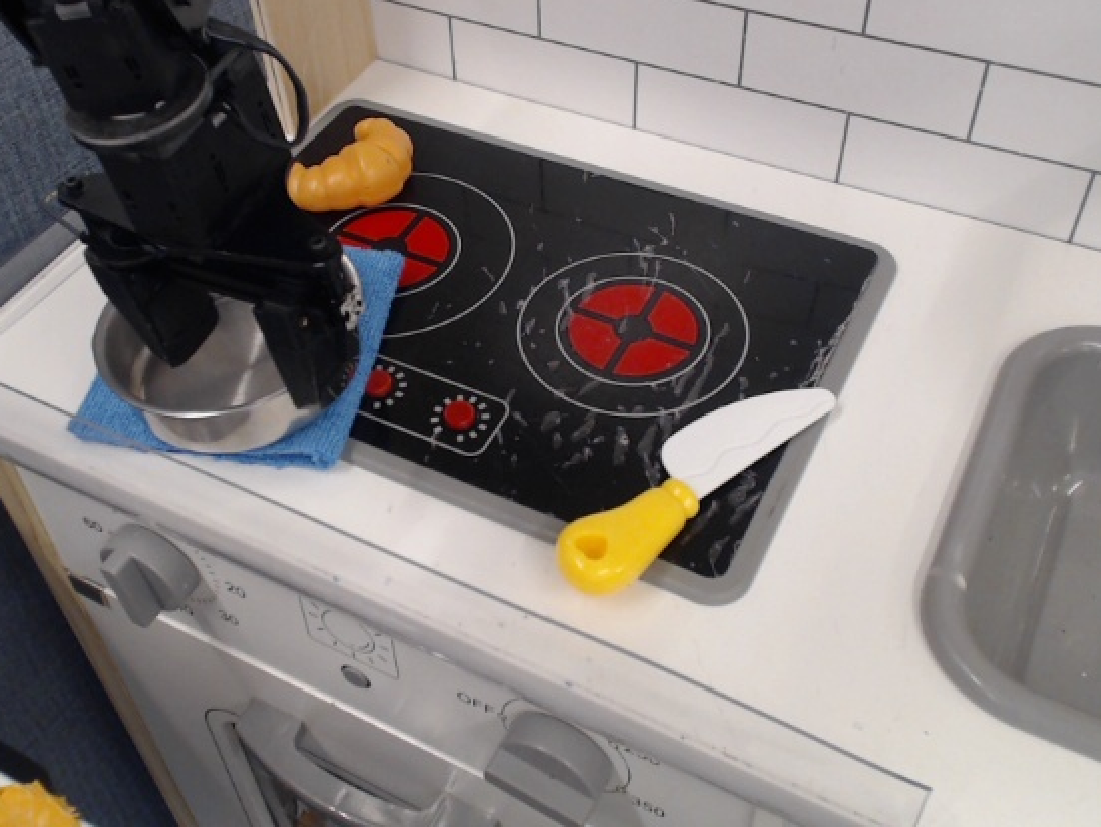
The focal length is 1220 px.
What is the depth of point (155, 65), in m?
0.314
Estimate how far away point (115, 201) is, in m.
0.374
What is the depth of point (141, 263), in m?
0.388
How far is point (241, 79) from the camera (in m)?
0.349
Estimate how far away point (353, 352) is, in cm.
39.7
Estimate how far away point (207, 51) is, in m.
0.344
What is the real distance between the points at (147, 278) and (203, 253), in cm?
4.7
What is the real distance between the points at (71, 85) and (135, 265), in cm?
8.1
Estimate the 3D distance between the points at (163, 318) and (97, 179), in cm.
5.0
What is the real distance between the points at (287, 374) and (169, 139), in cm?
8.5
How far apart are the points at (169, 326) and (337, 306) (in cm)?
8.2
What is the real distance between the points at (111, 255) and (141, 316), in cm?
2.3
